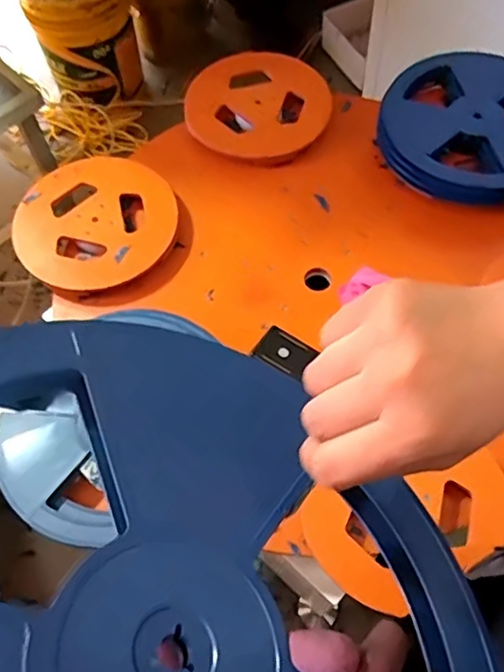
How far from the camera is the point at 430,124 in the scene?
3.426 ft

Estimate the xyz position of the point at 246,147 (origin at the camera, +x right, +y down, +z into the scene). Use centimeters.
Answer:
(-0.9, -33.8, 110.3)

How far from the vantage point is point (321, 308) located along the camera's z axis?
96.6cm

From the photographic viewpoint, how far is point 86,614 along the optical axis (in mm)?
233

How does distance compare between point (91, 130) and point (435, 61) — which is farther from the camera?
point (91, 130)

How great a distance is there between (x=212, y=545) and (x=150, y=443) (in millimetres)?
57

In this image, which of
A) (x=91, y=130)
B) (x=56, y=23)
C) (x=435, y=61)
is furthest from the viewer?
(x=91, y=130)

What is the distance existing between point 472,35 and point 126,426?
4.235 ft

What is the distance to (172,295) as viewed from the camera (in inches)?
38.56

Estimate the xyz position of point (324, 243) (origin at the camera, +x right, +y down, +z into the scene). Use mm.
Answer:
(122, -155, 1022)

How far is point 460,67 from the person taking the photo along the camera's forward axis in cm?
106.3

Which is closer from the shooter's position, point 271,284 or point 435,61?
point 271,284

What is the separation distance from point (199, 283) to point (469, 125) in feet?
1.71

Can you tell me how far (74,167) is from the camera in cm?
103.6

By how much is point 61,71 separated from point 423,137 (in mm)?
1064

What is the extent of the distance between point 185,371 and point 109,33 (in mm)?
1504

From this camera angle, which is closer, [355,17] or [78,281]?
[78,281]

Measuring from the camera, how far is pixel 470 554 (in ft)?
2.51

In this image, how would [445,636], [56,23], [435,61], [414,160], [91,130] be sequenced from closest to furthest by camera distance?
[445,636], [414,160], [435,61], [56,23], [91,130]

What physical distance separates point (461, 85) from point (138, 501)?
102.6cm

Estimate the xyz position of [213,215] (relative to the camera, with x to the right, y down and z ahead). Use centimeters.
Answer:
(-6.5, -20.5, 104.7)

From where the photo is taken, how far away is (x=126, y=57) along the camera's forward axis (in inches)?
64.78

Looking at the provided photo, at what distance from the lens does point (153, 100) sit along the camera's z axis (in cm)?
180.6
